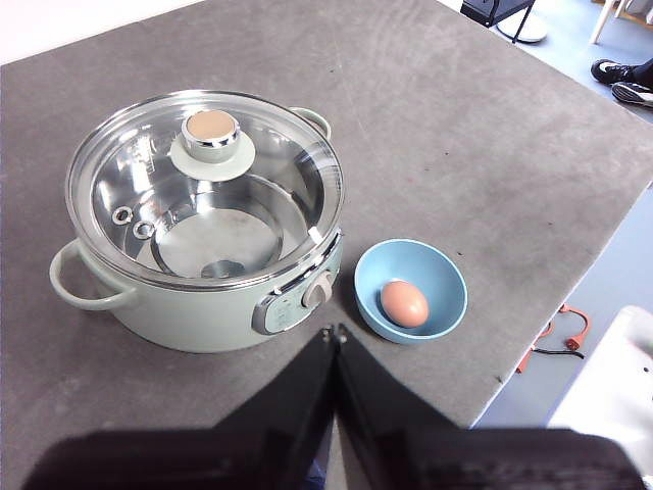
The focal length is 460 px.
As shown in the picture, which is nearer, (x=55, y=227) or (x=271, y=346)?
(x=271, y=346)

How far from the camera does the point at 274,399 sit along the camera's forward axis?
3.48 inches

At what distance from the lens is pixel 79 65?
688mm

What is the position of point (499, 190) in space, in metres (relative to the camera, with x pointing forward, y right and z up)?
(0.661, 0.235, 0.079)

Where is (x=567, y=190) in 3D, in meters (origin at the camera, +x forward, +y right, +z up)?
(0.682, 0.342, 0.081)

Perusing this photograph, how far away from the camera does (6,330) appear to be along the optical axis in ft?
1.481

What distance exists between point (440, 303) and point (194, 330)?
0.259m

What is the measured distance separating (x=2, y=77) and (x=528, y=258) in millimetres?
765

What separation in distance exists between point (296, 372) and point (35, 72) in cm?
76.0

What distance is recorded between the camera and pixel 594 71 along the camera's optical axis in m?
2.348

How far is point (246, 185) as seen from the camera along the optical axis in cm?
50.8

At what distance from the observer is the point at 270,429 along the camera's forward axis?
0.197 feet

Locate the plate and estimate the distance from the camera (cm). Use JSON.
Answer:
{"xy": [441, 281], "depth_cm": 51.2}

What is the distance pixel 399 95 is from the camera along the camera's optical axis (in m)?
0.756

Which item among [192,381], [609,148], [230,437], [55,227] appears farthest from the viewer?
[609,148]

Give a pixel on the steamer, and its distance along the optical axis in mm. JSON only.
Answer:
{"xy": [195, 307], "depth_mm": 371}

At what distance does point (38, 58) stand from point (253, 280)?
0.580m

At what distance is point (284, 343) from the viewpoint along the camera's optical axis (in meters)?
0.482

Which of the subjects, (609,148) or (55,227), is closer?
(55,227)
